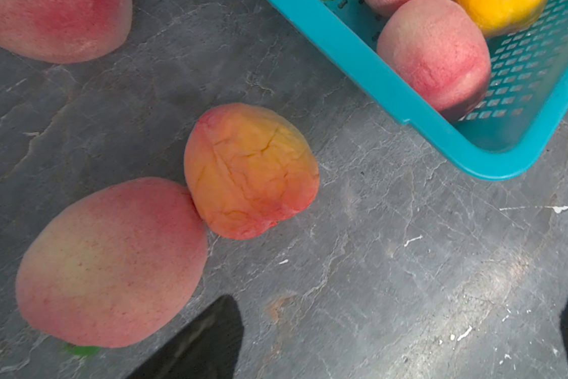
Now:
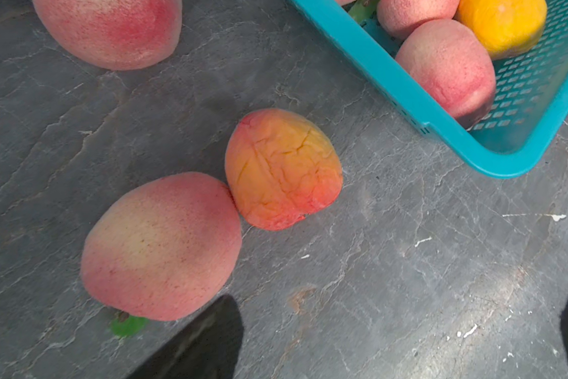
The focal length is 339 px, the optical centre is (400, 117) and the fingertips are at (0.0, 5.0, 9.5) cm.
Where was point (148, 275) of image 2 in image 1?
[88, 303]
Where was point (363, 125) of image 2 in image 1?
[345, 115]
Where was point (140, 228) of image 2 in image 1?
[77, 249]
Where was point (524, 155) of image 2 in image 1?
[519, 153]
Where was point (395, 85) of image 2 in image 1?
[370, 78]
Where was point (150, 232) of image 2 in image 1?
[89, 254]
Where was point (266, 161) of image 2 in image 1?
[226, 166]
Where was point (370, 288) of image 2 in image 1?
[355, 293]
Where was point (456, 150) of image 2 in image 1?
[441, 150]
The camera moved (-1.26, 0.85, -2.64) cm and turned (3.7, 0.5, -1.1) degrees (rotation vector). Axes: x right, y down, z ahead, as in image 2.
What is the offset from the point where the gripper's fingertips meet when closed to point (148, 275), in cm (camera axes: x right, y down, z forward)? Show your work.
Same point in image 1: (88, 303)
Lens distortion: small
Without the rotation = (88, 303) rotated by (-3.7, -0.5, 1.1) degrees = (66, 328)
Parallax in x = 66 - 148 = -82 px
Pixels from centre = 66 - 400 = -334 px
Depth = (focal length × move right - pixels from centre × move ahead) / parallax = (339 × (-1.26) - (-334) × (-2.64)) / (-82) = (-427.14 - 881.76) / (-82) = -1308.9 / (-82) = 16.0 cm
Right of the camera ≈ -11.9 cm
Down from the camera ≈ 7.0 cm
Offset = (right, down, depth) - fingertips = (-11.9, 7.0, 16.0) - (0.0, 5.0, 9.5) = (-11.9, 2.0, 6.5) cm
Would closing now pinch that exact spot? no
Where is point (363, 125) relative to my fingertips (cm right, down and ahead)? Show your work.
Same point in image 1: (345, 115)
Lens distortion: small
Without the rotation = (345, 115) rotated by (-3.7, -0.5, 1.1) degrees = (342, 136)
Parallax in x = 342 - 363 = -21 px
Pixels from centre = 342 - 400 = -58 px
Depth = (focal length × move right - pixels from centre × move ahead) / parallax = (339 × (-1.26) - (-58) × (-2.64)) / (-21) = (-427.14 - 153.12) / (-21) = -580.26 / (-21) = 27.6 cm
Right of the camera = (x - centre x) × depth / focal length = (363 - 400) × 27.6 / 339 = -3.0 cm
Down from the camera = (y - centre y) × depth / focal length = (125 - 117) × 27.6 / 339 = 0.7 cm
Offset = (right, down, depth) - fingertips = (-3.0, 0.7, 27.6) - (0.0, 5.0, 9.5) = (-3.0, -4.3, 18.1) cm
Would closing now pinch that exact spot? no
